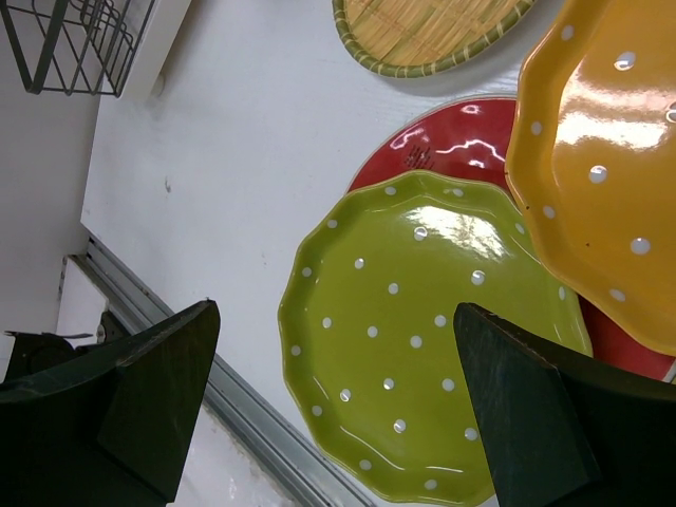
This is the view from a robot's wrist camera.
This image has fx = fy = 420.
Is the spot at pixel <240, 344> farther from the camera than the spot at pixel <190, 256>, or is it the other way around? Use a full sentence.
Out of the spot at pixel <240, 344> and the spot at pixel <190, 256>, the one further from the camera is the spot at pixel <190, 256>.

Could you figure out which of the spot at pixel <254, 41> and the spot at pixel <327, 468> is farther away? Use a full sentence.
Of the spot at pixel <254, 41> and the spot at pixel <327, 468>, the camera is farther from the spot at pixel <254, 41>.

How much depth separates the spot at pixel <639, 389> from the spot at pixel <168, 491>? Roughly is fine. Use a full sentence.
From the viewpoint, the spot at pixel <168, 491> is farther than the spot at pixel <639, 389> by approximately 4 centimeters.

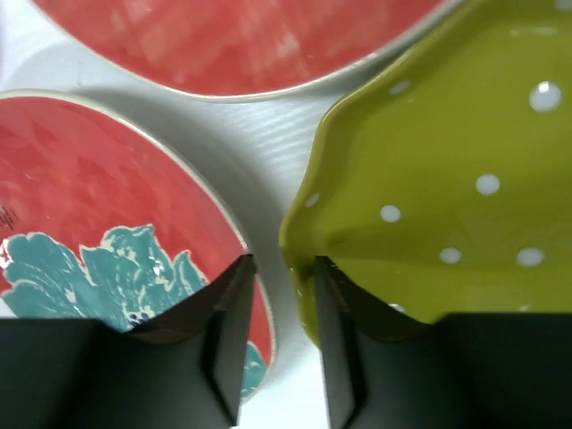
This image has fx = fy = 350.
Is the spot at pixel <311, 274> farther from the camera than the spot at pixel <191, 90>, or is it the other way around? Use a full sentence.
Out of the spot at pixel <311, 274> and the spot at pixel <191, 90>, the one further from the camera is the spot at pixel <311, 274>.

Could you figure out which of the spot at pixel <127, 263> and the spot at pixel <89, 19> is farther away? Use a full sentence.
Of the spot at pixel <127, 263> and the spot at pixel <89, 19>, the camera is farther from the spot at pixel <127, 263>.

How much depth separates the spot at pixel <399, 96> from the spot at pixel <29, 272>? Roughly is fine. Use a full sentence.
From the viewpoint, the spot at pixel <29, 272> is farther than the spot at pixel <399, 96> by approximately 12 centimeters.

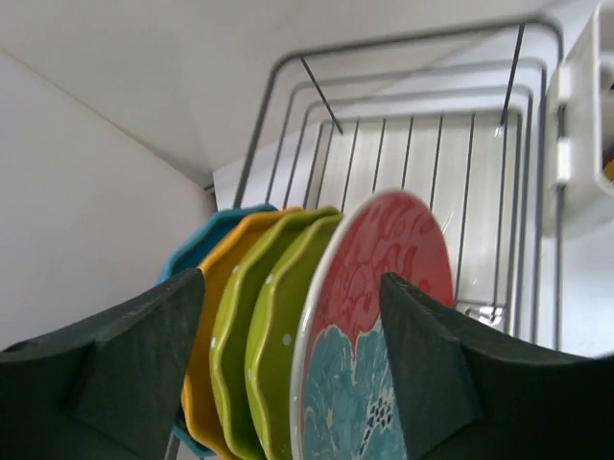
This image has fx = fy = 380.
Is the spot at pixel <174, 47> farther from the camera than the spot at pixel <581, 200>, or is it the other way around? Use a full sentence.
Out of the spot at pixel <174, 47> and the spot at pixel <581, 200>, the one further from the camera is the spot at pixel <174, 47>.

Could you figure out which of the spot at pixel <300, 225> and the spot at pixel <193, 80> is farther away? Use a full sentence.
Of the spot at pixel <300, 225> and the spot at pixel <193, 80>, the camera is farther from the spot at pixel <193, 80>.

